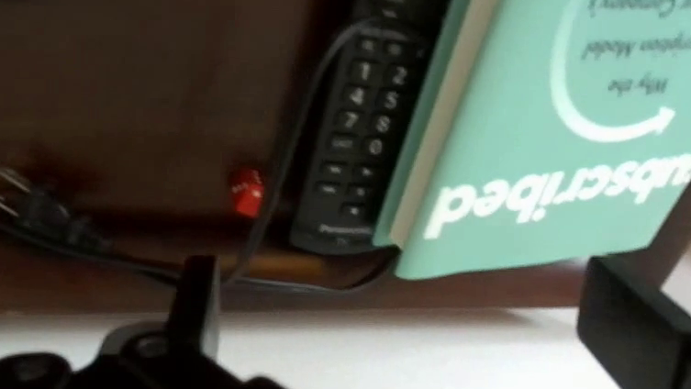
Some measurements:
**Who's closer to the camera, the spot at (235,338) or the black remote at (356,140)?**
Should be the black remote at (356,140).

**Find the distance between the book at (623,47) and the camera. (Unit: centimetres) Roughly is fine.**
Roughly 27 centimetres from the viewpoint.

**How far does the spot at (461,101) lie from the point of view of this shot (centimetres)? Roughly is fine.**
The camera is 25 centimetres from the spot at (461,101).

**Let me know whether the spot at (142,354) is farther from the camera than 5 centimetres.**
Yes

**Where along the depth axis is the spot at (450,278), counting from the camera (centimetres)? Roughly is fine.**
Estimated at 34 centimetres.

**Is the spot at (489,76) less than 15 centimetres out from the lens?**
No

